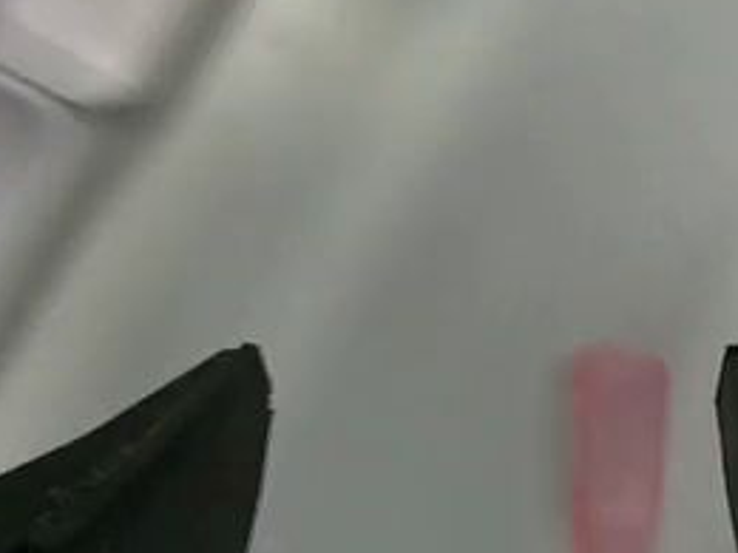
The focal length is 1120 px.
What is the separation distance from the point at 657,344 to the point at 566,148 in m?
0.061

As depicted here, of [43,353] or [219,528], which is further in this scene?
[43,353]

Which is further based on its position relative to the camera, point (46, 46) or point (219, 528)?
point (46, 46)

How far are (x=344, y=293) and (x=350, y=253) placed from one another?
0.011 metres

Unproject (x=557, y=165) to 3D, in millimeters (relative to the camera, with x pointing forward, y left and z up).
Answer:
(298, -51, 30)

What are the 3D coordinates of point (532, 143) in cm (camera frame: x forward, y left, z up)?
(29.7, -4.4, 3.6)

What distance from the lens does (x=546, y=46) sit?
0.963 feet

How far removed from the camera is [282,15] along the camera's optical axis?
0.290 m

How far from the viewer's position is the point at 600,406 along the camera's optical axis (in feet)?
0.997

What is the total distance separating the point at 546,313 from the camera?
30.4 cm

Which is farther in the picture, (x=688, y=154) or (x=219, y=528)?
(x=688, y=154)

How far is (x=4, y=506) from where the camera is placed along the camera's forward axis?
9.7 centimetres

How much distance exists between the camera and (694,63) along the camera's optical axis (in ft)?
0.970

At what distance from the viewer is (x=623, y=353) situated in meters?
0.306

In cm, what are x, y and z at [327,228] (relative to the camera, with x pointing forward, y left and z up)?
(29.8, 1.0, 1.3)

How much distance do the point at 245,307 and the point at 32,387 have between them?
57mm

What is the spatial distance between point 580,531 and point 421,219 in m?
0.098

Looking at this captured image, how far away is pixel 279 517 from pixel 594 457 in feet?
0.285

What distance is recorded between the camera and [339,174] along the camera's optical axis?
0.971 feet

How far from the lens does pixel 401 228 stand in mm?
299
